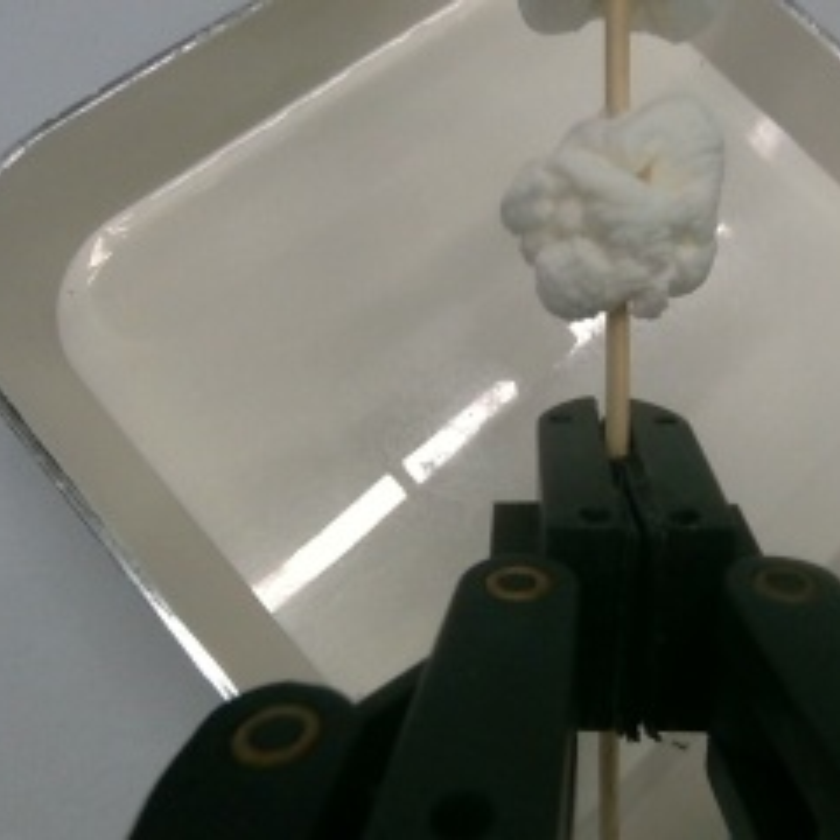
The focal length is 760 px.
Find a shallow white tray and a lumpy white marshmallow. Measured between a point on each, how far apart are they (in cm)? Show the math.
Shallow white tray: at (33, 299), depth ≈ 12.3 cm
Lumpy white marshmallow: at (621, 208), depth ≈ 8.5 cm
Offset across the image ≈ 9.2 cm
Depth offset = 12.3 - 8.5 = 3.8 cm
Total distance = sqrt(offset across the image^2 + depth offset^2) = sqrt(9.2^2 + 3.8^2) = 10.0 cm
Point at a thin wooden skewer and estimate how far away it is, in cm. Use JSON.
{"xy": [621, 344], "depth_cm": 9.5}
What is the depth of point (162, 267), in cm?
13.2
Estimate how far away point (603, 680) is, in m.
0.080
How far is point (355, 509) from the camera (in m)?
0.125
